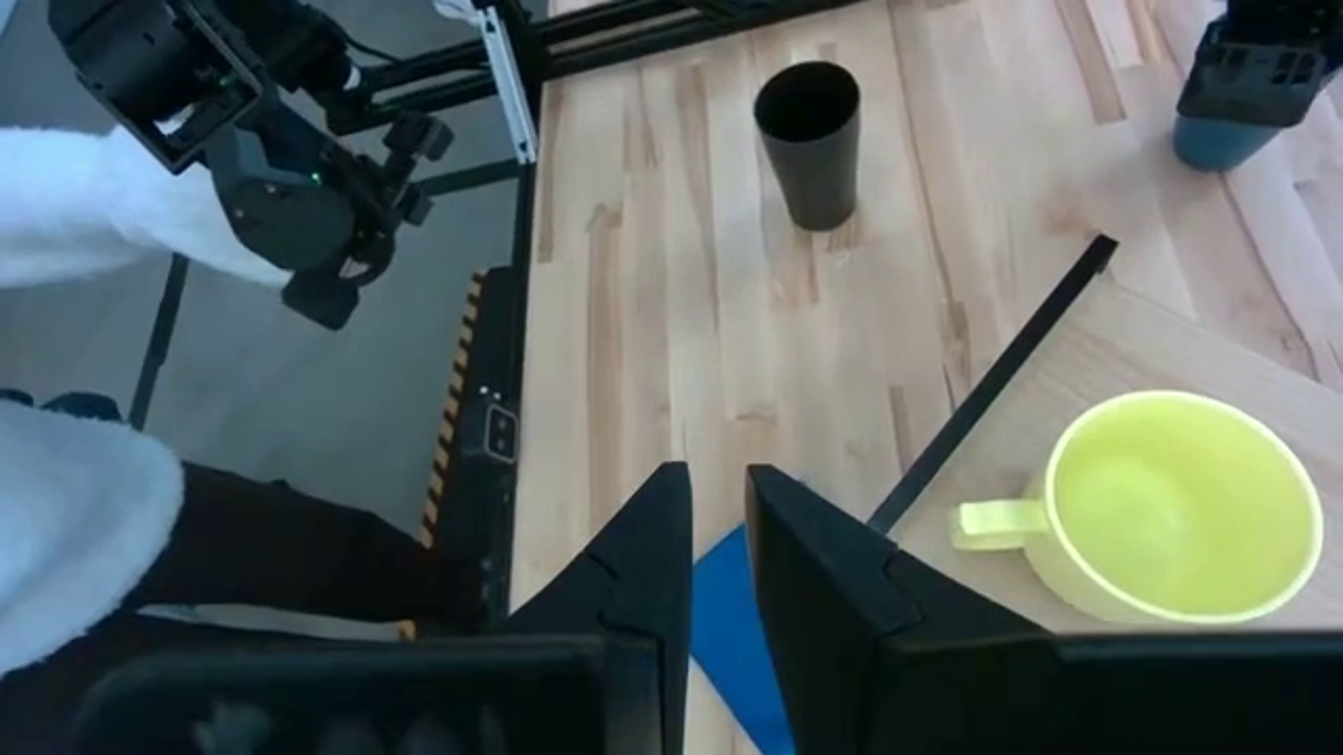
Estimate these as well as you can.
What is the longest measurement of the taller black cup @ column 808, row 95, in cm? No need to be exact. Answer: Around 13 centimetres.
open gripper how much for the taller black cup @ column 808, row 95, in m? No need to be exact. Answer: Around 0.07 metres.
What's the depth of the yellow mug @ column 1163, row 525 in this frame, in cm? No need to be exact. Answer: Around 31 centimetres.
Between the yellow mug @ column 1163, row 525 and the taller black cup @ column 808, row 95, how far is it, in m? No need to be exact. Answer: Around 0.38 metres.
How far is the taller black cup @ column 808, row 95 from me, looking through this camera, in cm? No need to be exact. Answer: Around 53 centimetres.
